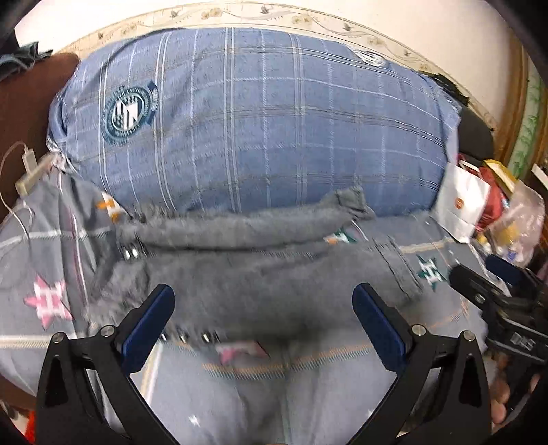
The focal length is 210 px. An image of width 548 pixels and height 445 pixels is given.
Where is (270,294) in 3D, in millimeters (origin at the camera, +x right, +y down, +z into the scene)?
(10, 110, 316)

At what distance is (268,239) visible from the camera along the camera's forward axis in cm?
38.1

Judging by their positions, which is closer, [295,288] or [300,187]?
[295,288]

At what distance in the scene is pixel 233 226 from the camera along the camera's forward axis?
1.251 feet

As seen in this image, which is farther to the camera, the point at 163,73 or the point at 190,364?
the point at 163,73

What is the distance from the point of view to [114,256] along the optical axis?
1.120 feet

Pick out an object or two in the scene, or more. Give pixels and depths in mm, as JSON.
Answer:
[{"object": "grey pants", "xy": [260, 284], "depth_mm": 327}, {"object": "big blue plaid pillow", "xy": [260, 123], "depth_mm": 398}, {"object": "bed", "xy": [239, 393], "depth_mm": 203}]

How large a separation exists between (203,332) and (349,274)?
26.0cm

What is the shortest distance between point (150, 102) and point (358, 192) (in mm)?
508

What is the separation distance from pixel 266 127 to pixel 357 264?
0.328 metres

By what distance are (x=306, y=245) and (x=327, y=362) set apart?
8.41 inches

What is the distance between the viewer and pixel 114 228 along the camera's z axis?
38.2 centimetres

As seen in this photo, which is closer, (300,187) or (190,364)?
(190,364)

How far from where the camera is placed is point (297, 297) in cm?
31.2

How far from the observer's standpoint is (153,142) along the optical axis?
0.375 m

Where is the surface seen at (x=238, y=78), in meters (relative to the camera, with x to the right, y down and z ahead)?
(-0.053, -0.299, 0.355)

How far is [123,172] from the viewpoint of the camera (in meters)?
0.382

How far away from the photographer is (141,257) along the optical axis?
0.341 meters
